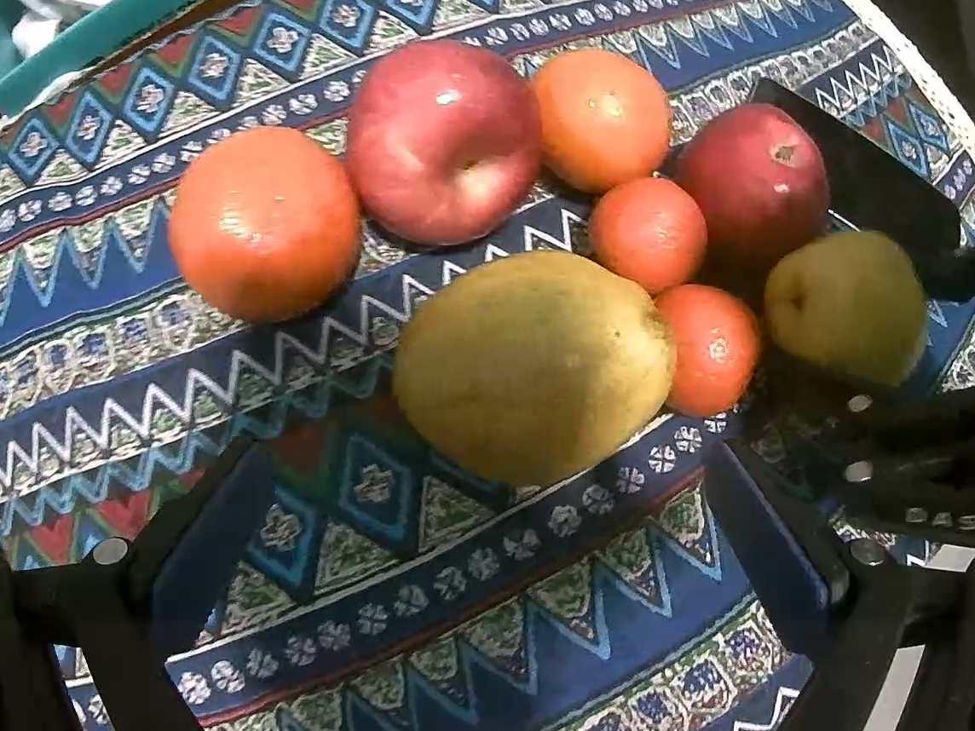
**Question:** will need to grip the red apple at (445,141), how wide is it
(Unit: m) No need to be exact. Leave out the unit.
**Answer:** 0.07

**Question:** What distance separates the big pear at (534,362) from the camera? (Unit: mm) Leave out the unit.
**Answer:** 128

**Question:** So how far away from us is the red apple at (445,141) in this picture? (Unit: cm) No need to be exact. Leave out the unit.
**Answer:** 15

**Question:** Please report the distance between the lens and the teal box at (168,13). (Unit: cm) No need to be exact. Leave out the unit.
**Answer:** 31

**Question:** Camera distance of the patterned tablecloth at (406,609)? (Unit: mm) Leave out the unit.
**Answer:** 145

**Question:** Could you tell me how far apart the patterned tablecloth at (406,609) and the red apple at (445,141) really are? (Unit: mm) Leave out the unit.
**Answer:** 150

